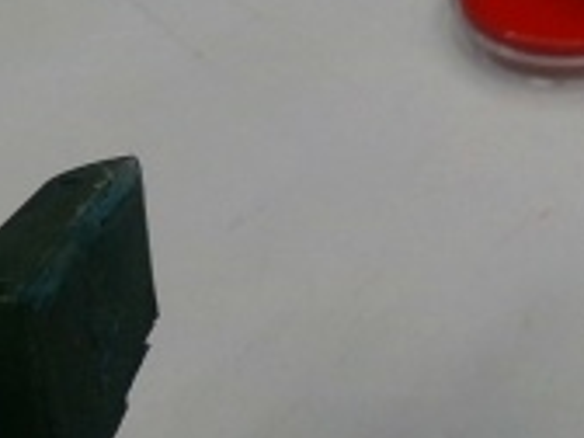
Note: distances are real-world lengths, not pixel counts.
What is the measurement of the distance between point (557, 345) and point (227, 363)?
0.289ft

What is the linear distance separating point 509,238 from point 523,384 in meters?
0.046

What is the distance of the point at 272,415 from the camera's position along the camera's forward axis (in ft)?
0.636

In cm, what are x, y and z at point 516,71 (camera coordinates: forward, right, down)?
(25.4, 7.6, -5.0)

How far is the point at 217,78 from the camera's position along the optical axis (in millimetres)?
286

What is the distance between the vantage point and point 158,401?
204mm

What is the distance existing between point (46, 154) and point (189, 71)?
0.060 metres

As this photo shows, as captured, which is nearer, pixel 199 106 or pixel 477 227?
pixel 477 227

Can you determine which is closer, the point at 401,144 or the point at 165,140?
the point at 401,144

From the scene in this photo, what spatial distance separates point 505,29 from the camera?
0.246 m

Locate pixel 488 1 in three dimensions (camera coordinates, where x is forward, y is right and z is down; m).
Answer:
(0.258, 0.067, -0.074)

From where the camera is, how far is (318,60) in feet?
0.916

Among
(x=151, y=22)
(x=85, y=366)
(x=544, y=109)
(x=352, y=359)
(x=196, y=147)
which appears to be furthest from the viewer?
(x=151, y=22)

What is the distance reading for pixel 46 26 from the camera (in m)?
0.331

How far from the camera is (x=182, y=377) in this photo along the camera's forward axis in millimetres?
207

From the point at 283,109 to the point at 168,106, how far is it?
44 millimetres

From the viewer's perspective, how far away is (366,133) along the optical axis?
0.250 m

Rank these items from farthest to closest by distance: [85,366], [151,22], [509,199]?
[151,22], [509,199], [85,366]

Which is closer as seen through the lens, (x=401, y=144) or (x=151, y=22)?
(x=401, y=144)

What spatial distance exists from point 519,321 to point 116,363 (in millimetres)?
129

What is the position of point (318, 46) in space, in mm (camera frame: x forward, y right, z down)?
(284, 10, -64)

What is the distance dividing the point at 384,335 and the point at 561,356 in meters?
0.046

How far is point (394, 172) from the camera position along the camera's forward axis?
9.35 inches
